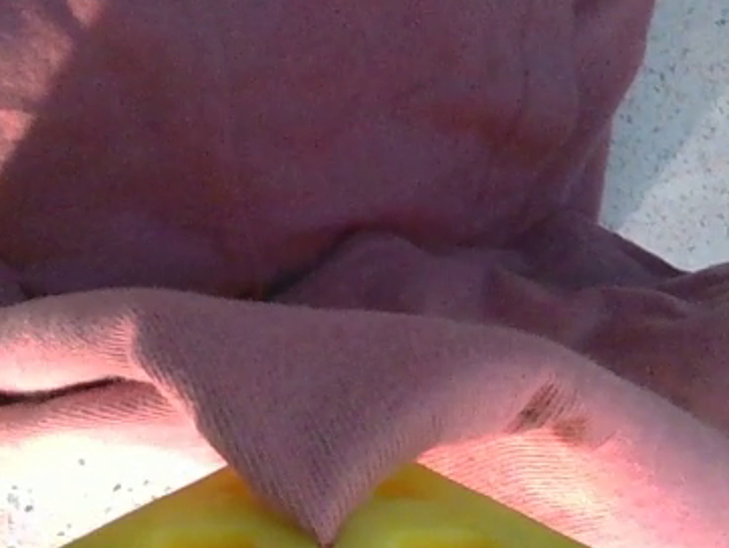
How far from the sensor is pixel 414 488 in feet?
0.266

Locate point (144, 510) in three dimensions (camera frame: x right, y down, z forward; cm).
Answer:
(-2.1, 2.2, 7.5)

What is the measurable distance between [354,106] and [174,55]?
6.1 centimetres

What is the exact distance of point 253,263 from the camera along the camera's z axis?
9.04 inches

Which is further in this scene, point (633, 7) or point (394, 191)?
point (633, 7)

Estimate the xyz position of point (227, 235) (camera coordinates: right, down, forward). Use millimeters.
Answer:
(-39, -11, 222)

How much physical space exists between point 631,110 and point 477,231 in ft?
0.328

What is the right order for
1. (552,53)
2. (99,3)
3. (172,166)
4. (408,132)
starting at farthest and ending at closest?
1. (552,53)
2. (408,132)
3. (172,166)
4. (99,3)

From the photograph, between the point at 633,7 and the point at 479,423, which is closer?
the point at 479,423

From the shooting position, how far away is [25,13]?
0.172 m

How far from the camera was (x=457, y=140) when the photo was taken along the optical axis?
0.858 feet

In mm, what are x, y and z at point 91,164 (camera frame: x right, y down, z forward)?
(-69, -28, 194)

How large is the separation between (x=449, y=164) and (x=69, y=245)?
0.412 feet

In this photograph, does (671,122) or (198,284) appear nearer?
(198,284)

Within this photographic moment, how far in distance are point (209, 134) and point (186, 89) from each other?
0.014 metres

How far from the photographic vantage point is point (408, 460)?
0.086 m

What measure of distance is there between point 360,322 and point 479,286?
0.506 feet

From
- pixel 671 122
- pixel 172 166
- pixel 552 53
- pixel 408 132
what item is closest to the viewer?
pixel 172 166

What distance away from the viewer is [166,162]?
206 millimetres

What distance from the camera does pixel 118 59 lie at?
0.617ft

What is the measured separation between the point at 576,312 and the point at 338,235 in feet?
0.241

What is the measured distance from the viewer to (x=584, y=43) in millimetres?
280

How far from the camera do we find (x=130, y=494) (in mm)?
245
